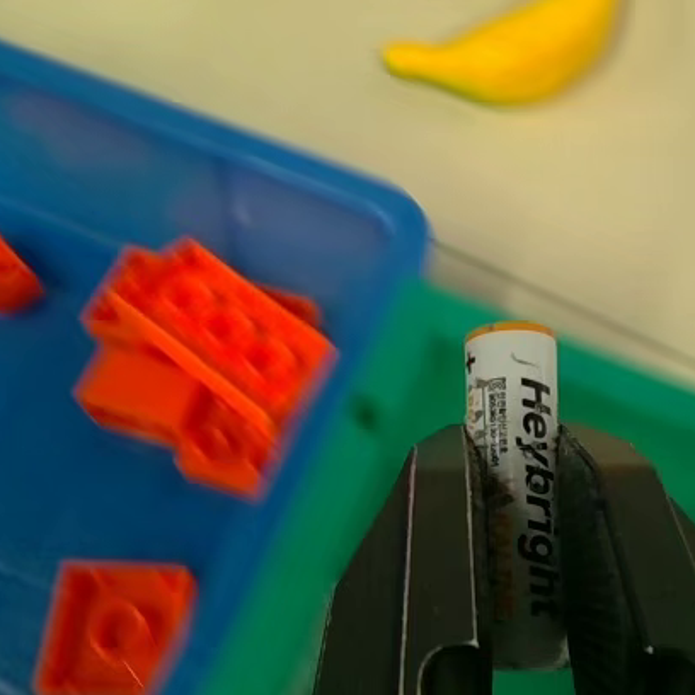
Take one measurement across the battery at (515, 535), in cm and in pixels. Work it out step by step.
Actual span: about 4.5 cm
Endpoints: (509, 322), (520, 668)
Apparent span = sqrt((520 - 509)^2 + (668 - 322)^2) = 346 px
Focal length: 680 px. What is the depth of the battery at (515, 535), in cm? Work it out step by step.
Depth = focal length * actual span / apparent span = 680 * 4.5 / 346 = 8.8 cm
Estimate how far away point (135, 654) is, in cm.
15.9
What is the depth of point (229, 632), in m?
0.122
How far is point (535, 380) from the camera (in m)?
0.092
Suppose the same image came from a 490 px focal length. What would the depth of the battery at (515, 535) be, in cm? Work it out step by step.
Depth = focal length * actual span / apparent span = 490 * 4.5 / 346 = 6.4 cm
